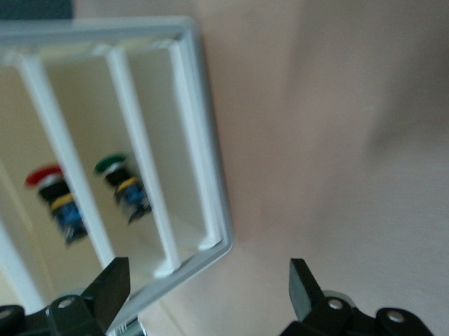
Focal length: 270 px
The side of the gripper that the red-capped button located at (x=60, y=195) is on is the left.
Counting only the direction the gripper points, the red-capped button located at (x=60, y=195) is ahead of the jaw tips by 11.4 centimetres.
